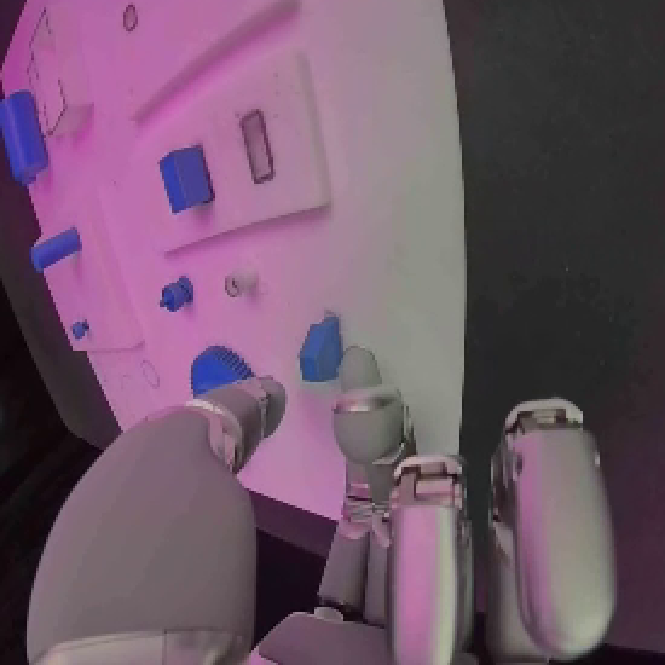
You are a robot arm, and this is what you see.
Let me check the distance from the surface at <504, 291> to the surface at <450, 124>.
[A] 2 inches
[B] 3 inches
A
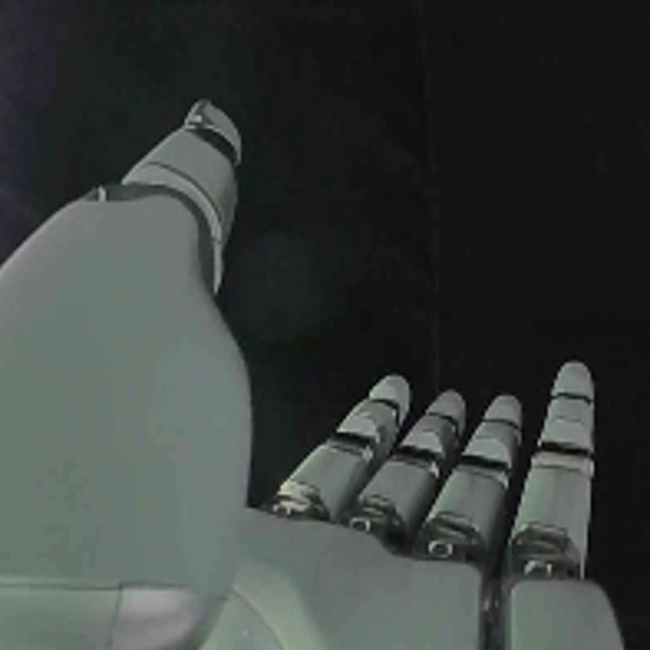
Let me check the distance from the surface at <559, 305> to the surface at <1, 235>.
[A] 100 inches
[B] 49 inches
B
